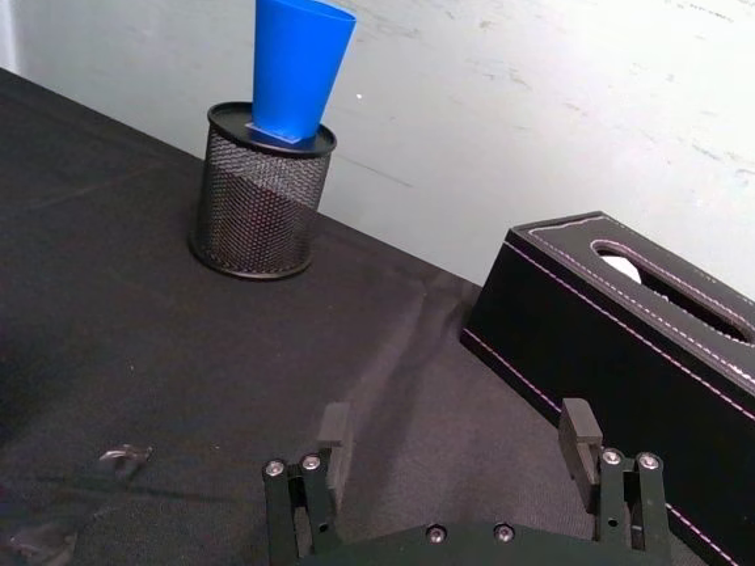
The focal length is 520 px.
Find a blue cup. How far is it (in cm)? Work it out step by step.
Pixel: (304, 34)
Opposite edges: (255, 54), (333, 81)
Size in pixels = √((333 - 255)² + (81 - 54)²) = 83 px
Real size ≈ 5.0 cm
Depth = focal length · real size / size in pixels = 520 · 5.0 / 83 = 31.3 cm
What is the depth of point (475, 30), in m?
0.613
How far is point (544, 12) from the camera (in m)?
0.579
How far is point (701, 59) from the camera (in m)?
0.544
